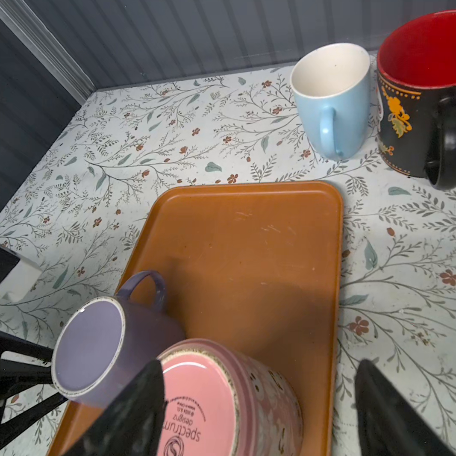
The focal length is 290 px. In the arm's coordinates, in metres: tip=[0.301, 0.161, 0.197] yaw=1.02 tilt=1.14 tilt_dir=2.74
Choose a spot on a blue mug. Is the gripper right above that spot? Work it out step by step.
Blue mug: pixel (330, 75)
Going straight down, the gripper lands at: (327, 413)
Offset right in the image ≈ 0.060 m
Offset up in the image ≈ 0.307 m
Image right, in the arm's axes = (cos(yaw), sin(yaw)) = (cos(1.02), sin(1.02)) = (0.523, 0.852)
Image up, in the arm's axes = (-sin(yaw), cos(yaw)) = (-0.852, 0.523)
Move = offset right × image right + offset up × image up = 0.060 × (0.523, 0.852) + 0.307 × (-0.852, 0.523) = (-0.230, 0.212) m
Target = tip + move = (0.301, 0.161) + (-0.230, 0.212) = (0.071, 0.373) m
Length of the move = √((-0.230)² + 0.212²) = 0.313 m
Lined up (within 0.02 m)? 0.313 ≥ 0.02, so no
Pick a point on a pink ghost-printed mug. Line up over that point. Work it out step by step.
Pink ghost-printed mug: pixel (233, 422)
Going straight down, the gripper lands at: (327, 413)
Offset right in the image ≈ -0.036 m
Offset up in the image ≈ -0.009 m
Image right, in the arm's axes = (cos(yaw), sin(yaw)) = (cos(1.02), sin(1.02)) = (0.523, 0.852)
Image up, in the arm's axes = (-sin(yaw), cos(yaw)) = (-0.852, 0.523)
Move = offset right × image right + offset up × image up = -0.036 × (0.523, 0.852) + (-0.009) × (-0.852, 0.523) = (-0.011, -0.035) m
Target = tip + move = (0.301, 0.161) + (-0.011, -0.035) = (0.290, 0.126) m
Length of the move = √((-0.011)² + (-0.035)²) = 0.037 m
Lined up already (within 0.02 m)? 0.037 ≥ 0.02, so no
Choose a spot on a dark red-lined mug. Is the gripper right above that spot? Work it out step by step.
Dark red-lined mug: pixel (443, 57)
Going straight down, the gripper lands at: (327, 413)
Offset right in the image ≈ 0.173 m
Offset up in the image ≈ 0.280 m
Image right, in the arm's axes = (cos(yaw), sin(yaw)) = (cos(1.02), sin(1.02)) = (0.523, 0.852)
Image up, in the arm's axes = (-sin(yaw), cos(yaw)) = (-0.852, 0.523)
Move = offset right × image right + offset up × image up = 0.173 × (0.523, 0.852) + 0.280 × (-0.852, 0.523) = (-0.148, 0.294) m
Target = tip + move = (0.301, 0.161) + (-0.148, 0.294) = (0.153, 0.455) m
Length of the move = √((-0.148)² + 0.294²) = 0.329 m
Lined up (within 0.02 m)? 0.329 ≥ 0.02, so no
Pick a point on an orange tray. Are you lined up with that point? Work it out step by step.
Orange tray: pixel (241, 246)
Going straight down, the gripper lands at: (327, 413)
Offset right in the image ≈ -0.078 m
Offset up in the image ≈ 0.159 m
Image right, in the arm's axes = (cos(yaw), sin(yaw)) = (cos(1.02), sin(1.02)) = (0.523, 0.852)
Image up, in the arm's axes = (-sin(yaw), cos(yaw)) = (-0.852, 0.523)
Move = offset right × image right + offset up × image up = -0.078 × (0.523, 0.852) + 0.159 × (-0.852, 0.523) = (-0.176, 0.017) m
Target = tip + move = (0.301, 0.161) + (-0.176, 0.017) = (0.125, 0.178) m
Length of the move = √((-0.176)² + 0.017²) = 0.177 m
Lined up (within 0.02 m)? 0.177 ≥ 0.02, so no
